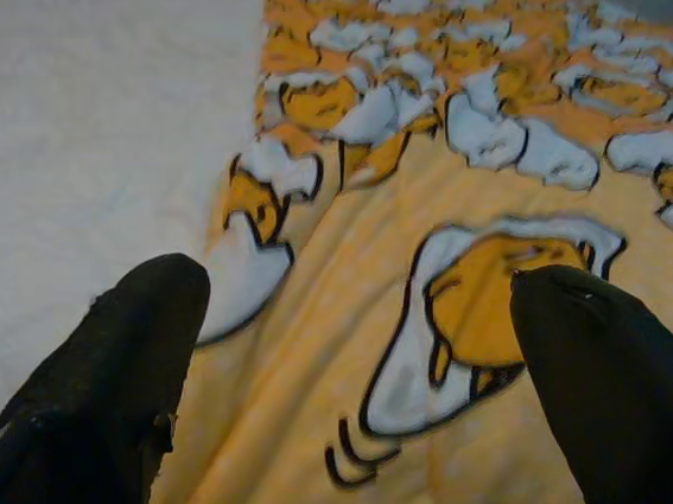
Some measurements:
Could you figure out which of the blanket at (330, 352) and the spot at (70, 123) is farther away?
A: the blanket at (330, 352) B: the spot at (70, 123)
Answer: B
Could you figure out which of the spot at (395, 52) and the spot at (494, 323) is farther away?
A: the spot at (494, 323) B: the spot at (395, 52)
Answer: B
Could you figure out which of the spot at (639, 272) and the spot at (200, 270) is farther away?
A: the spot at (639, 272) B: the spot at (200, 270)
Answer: A
